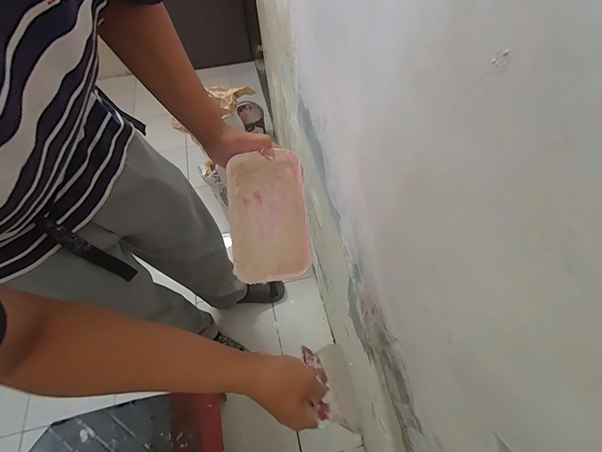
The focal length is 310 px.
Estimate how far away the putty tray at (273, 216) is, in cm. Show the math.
Edge pixels: (257, 151), (271, 282)
Actual span ≈ 20.4 cm
Apparent span = √((271 - 257)² + (282 - 151)²) = 132 px
Distance = focal length × actual span / apparent span = 310 × 20.4 / 132 = 47.9 cm
